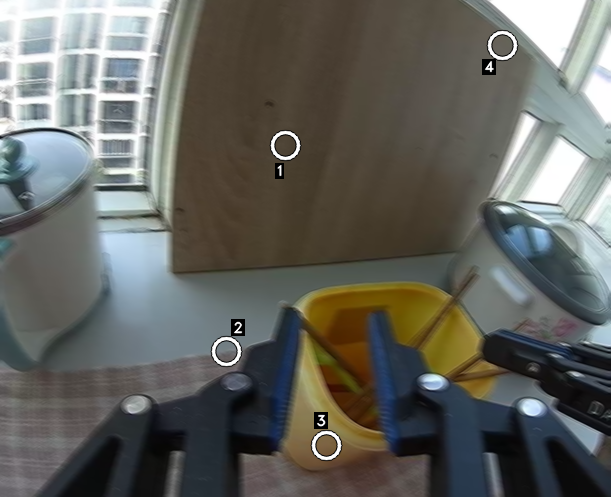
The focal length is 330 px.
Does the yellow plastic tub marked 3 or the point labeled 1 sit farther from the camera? The point labeled 1.
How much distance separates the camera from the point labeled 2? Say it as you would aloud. Thirty-two centimetres.
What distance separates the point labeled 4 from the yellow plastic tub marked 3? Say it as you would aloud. Fifty-six centimetres.
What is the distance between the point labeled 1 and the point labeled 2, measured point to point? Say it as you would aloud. Twenty-two centimetres.
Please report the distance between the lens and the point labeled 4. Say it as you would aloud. Thirty-seven centimetres.
